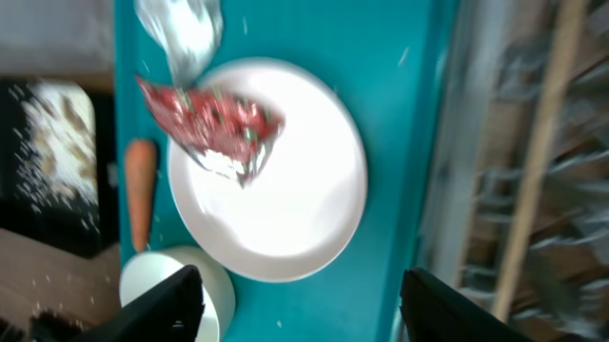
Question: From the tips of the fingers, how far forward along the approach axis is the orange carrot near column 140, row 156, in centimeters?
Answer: 21.1

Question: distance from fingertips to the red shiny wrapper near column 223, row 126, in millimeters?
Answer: 184

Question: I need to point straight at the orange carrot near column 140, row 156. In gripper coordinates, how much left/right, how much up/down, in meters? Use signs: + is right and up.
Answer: (-0.162, -0.044)

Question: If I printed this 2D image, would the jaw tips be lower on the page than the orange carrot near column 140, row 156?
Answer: yes

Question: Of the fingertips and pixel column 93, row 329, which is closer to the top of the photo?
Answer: the fingertips

